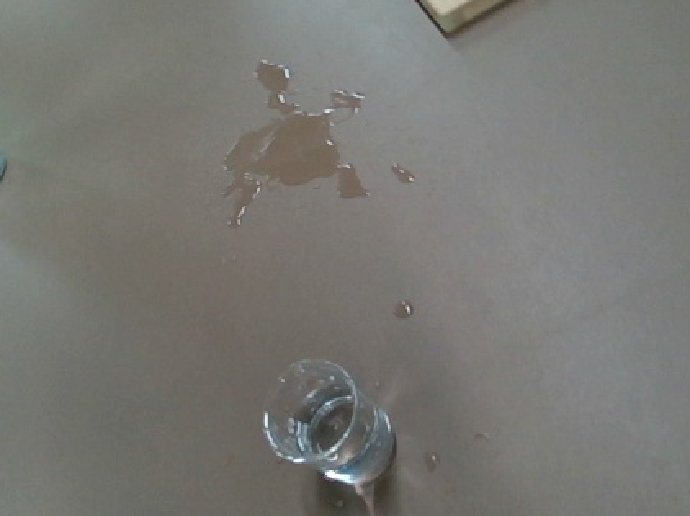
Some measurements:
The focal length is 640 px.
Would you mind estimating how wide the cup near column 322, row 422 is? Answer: 5.2 cm
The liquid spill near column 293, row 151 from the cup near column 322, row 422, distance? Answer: 21.7 cm
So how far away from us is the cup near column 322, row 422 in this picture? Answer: 34.6 cm
